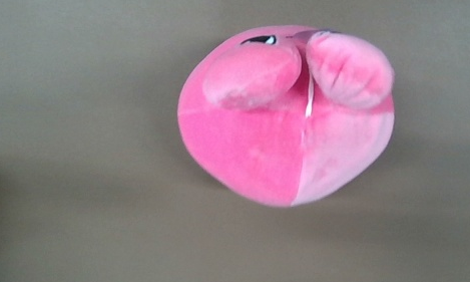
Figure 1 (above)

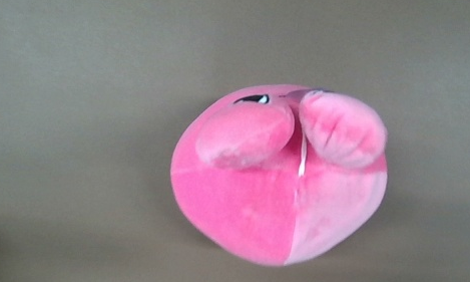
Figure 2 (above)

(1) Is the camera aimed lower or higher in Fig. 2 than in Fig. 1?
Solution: Higher.
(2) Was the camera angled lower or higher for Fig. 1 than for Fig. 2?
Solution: Lower.
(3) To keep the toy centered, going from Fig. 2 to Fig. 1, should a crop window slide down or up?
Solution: Up.
